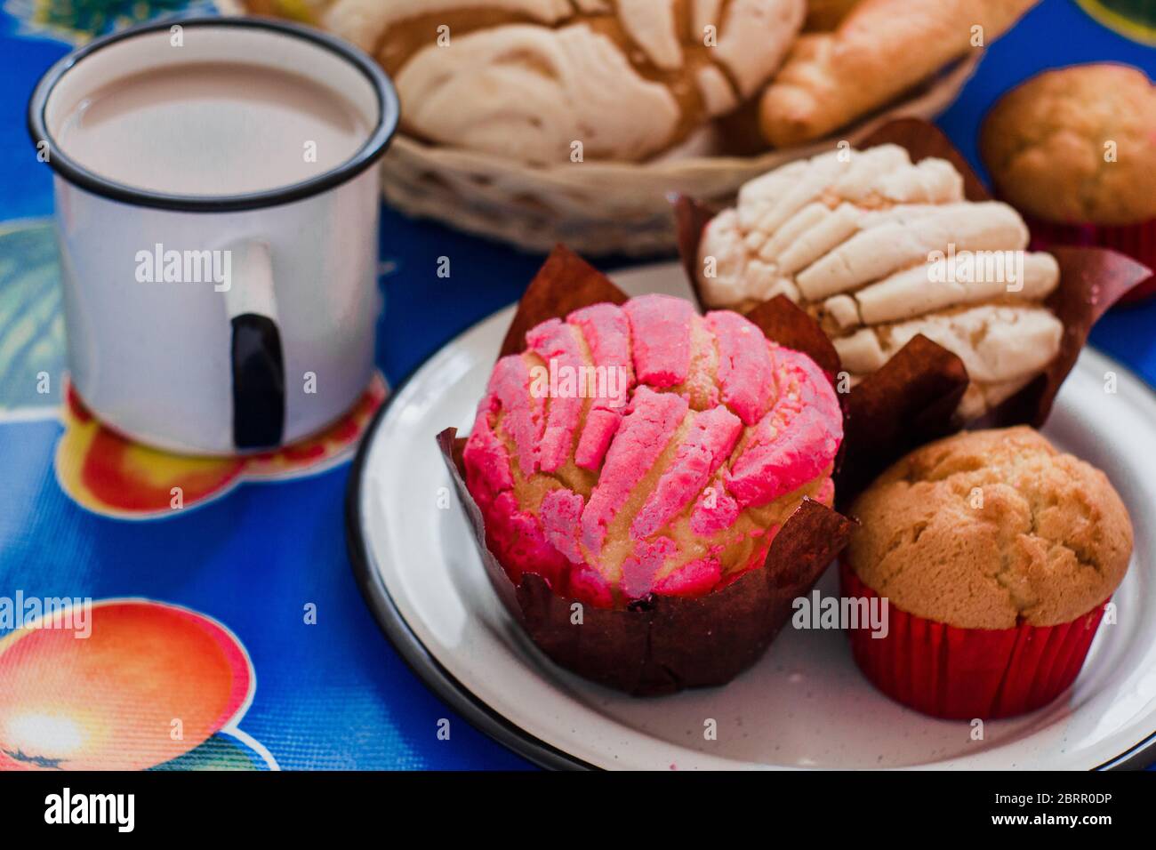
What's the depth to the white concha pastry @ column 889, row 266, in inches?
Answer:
~19.8 in.
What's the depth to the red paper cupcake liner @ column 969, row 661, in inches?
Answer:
~18.2 in.
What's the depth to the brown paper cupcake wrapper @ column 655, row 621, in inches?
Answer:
~17.5 in.
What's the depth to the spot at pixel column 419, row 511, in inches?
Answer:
~19.7 in.
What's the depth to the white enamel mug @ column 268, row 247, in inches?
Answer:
~19.5 in.
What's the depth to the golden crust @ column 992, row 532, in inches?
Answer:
~18.0 in.
